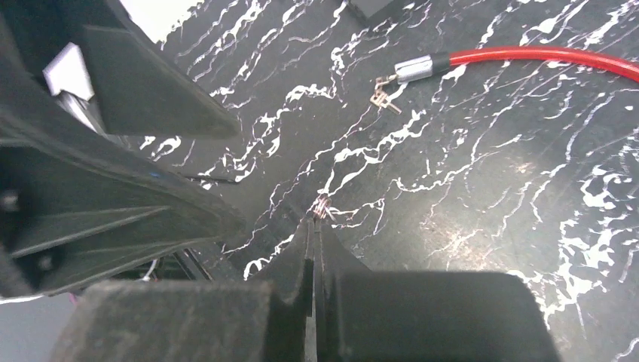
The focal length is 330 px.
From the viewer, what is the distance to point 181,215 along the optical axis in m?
0.132

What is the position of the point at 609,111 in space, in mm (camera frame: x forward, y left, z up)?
(327, -294, 74)

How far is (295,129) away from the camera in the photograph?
16.10 inches

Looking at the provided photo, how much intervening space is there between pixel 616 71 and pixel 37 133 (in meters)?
0.465

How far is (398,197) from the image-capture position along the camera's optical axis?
1.176 ft

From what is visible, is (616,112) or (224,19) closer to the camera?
(616,112)

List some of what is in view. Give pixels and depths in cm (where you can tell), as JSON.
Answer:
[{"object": "small key", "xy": [322, 209], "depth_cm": 37.6}, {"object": "metal sleeve", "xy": [414, 68], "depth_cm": 36.6}, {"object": "red cable", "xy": [527, 55]}]

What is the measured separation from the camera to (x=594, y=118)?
0.330 metres

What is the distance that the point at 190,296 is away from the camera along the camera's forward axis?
33 millimetres

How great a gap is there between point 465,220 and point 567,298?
4.36 inches

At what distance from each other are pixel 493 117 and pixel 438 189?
0.100 meters

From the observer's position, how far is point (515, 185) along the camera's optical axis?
0.333 m

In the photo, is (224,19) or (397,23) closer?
(397,23)

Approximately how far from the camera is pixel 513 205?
329mm

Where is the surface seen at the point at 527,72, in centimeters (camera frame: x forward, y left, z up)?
(35.6, -22.8, 12.3)

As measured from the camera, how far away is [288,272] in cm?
8.4

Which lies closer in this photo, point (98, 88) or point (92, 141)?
point (92, 141)

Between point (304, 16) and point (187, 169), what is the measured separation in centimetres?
26.1
